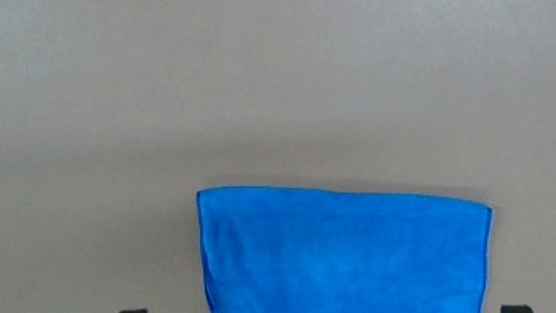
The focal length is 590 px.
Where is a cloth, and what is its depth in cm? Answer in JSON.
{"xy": [320, 260], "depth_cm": 61.5}
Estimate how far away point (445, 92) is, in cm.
59.4
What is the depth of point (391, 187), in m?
0.607
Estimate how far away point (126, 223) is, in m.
0.620
